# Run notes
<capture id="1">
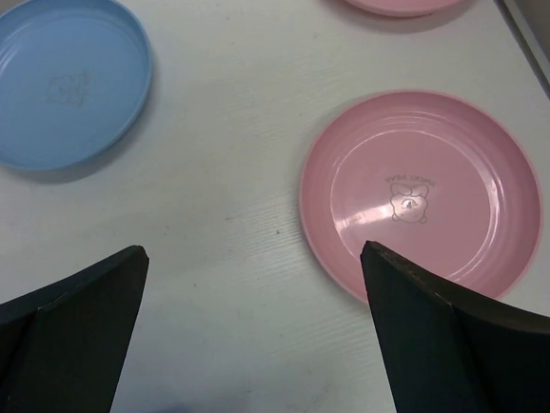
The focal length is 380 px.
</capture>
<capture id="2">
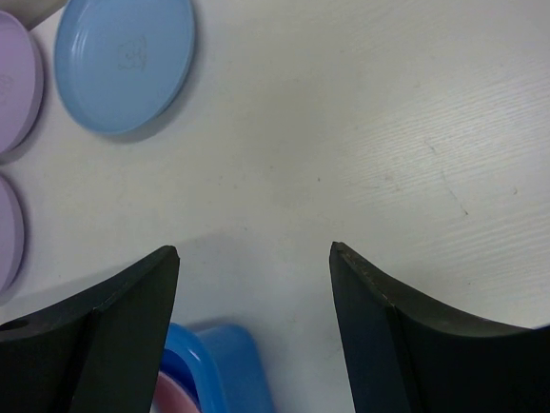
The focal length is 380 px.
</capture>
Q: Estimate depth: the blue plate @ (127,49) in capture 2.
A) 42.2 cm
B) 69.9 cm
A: A
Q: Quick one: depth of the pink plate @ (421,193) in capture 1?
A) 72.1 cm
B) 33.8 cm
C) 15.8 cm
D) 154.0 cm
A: B
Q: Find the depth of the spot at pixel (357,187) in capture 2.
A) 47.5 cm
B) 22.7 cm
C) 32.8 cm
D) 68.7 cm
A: C
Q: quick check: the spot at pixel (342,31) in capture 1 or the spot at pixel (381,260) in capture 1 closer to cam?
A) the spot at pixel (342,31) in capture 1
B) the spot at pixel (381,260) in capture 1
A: B
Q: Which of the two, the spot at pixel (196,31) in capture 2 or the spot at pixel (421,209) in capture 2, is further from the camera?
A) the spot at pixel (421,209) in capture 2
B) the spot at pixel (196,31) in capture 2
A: B
